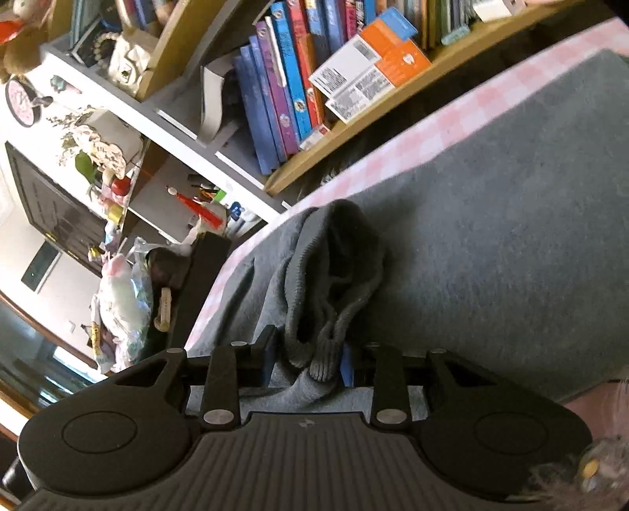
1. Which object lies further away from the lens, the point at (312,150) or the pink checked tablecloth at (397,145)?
point at (312,150)
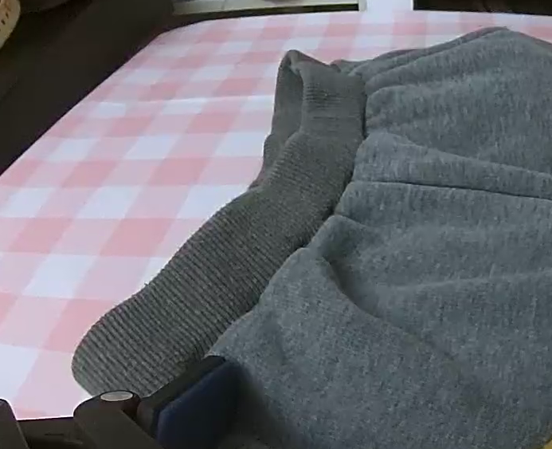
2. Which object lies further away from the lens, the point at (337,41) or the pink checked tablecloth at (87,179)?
point at (337,41)
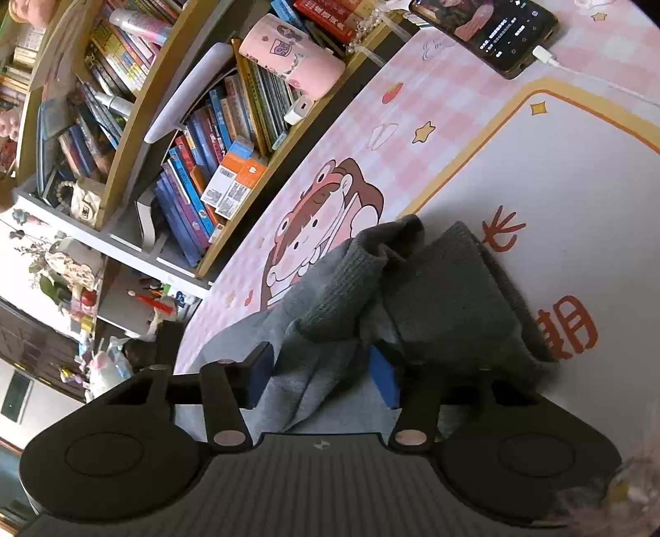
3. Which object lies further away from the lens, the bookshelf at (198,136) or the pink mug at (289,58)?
bookshelf
